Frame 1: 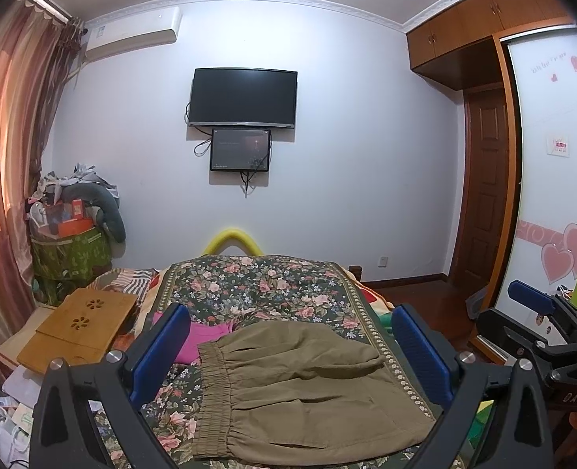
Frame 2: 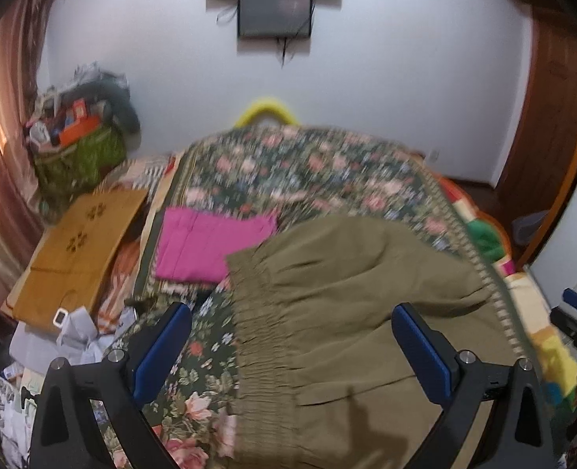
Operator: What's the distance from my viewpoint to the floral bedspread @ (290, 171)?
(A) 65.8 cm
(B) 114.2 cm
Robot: (A) 65.8 cm
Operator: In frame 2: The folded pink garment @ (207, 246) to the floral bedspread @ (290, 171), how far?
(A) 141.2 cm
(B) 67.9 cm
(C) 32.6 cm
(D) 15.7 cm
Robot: (C) 32.6 cm
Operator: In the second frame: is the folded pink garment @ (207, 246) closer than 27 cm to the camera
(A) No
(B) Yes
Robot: (A) No
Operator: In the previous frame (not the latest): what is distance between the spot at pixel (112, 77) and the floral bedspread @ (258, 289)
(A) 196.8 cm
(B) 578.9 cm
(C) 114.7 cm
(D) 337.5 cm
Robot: (A) 196.8 cm
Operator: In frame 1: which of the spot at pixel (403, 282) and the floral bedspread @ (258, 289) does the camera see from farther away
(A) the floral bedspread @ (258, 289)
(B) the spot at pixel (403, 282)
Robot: (B) the spot at pixel (403, 282)
